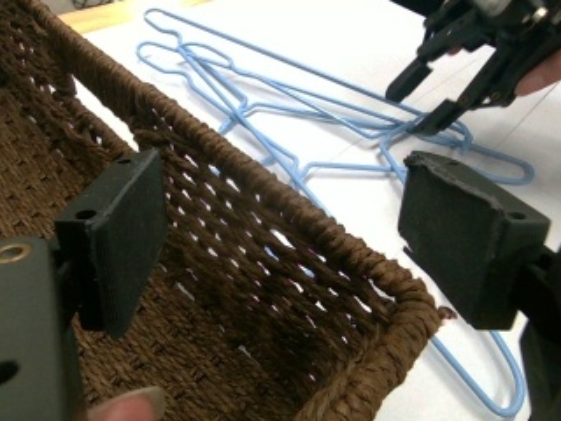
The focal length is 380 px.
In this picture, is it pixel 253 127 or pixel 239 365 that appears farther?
pixel 253 127

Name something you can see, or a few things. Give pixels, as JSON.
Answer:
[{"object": "hangers", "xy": [307, 113]}]

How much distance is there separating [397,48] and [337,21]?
91mm

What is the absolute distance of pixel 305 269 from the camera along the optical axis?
0.143 metres

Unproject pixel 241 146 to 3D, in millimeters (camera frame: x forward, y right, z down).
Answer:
(323, -34, -54)

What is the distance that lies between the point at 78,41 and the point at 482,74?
0.279m

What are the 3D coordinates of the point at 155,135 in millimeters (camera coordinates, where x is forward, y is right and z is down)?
(174, -58, -35)

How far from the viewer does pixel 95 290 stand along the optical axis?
77 mm

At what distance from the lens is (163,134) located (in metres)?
0.169

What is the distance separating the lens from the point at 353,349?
0.444 feet

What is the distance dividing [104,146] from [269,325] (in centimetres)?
14.2

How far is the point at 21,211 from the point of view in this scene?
0.239 m

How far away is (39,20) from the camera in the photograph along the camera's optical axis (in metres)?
0.204

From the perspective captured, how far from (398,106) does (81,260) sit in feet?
1.260

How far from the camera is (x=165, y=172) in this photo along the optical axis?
18.6 cm

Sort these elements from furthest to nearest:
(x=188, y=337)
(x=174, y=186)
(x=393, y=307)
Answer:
1. (x=188, y=337)
2. (x=174, y=186)
3. (x=393, y=307)

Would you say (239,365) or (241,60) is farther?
(241,60)

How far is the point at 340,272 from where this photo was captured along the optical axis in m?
0.132
